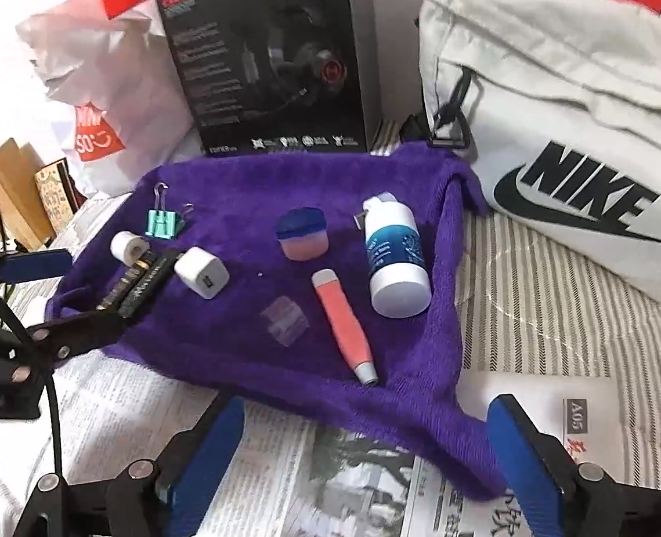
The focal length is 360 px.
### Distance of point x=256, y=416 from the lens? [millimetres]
Approx. 194 mm

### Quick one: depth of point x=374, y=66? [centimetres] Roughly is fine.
Approx. 36 cm

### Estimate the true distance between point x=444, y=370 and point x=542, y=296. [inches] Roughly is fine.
Approx. 4 in

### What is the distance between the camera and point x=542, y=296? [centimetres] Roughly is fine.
Approx. 21 cm

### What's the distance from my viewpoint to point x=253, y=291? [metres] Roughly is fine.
Approx. 0.26 m

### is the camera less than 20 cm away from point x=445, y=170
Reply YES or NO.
NO

